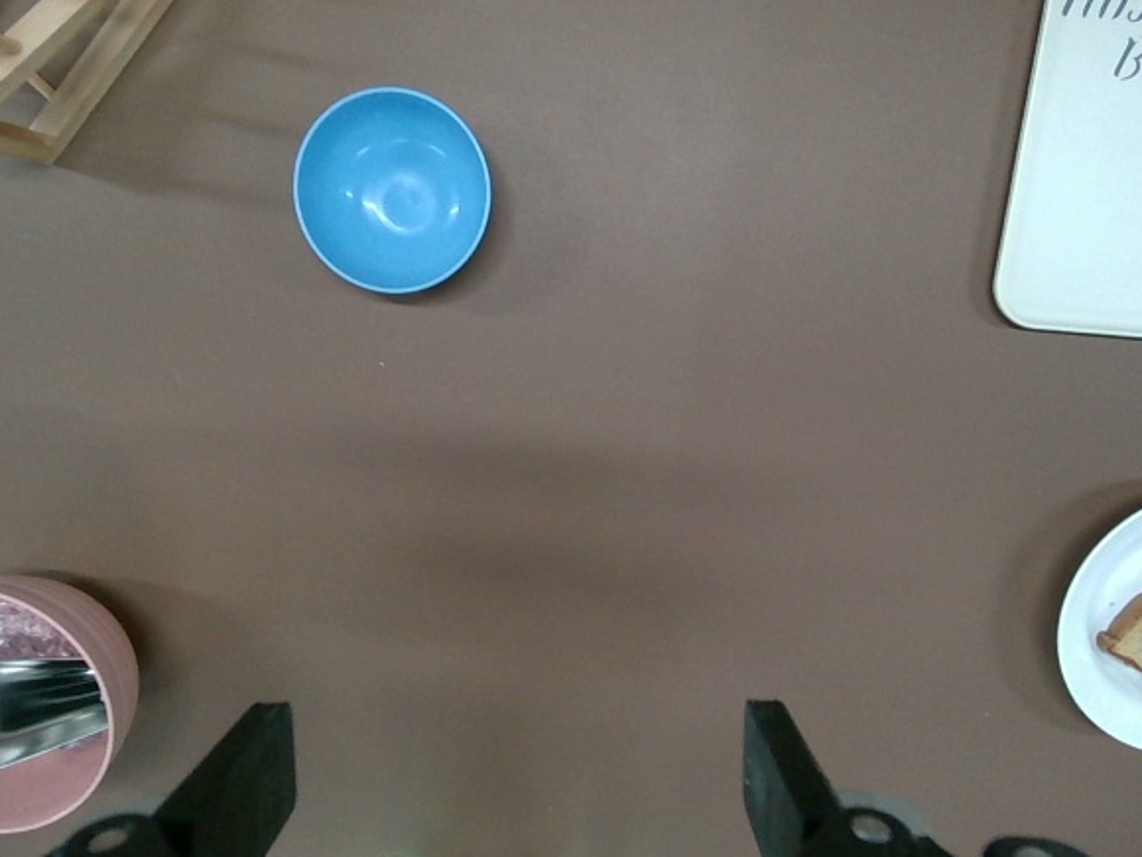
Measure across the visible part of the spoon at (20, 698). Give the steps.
Actual size: about 7.7 cm
Edges: (20, 660), (20, 759)
Size in the image = 759 - 660 = 99 px
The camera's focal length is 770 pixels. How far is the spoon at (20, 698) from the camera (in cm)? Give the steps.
Distance from the camera = focal length * actual size / size in the image = 770 * 7.7 / 99 = 59.9 cm
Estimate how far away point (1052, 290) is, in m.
0.562
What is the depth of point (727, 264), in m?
0.567
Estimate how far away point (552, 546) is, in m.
0.611
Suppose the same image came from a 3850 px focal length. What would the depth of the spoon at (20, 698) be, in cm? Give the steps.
Distance from the camera = focal length * actual size / size in the image = 3850 * 7.7 / 99 = 299.4 cm
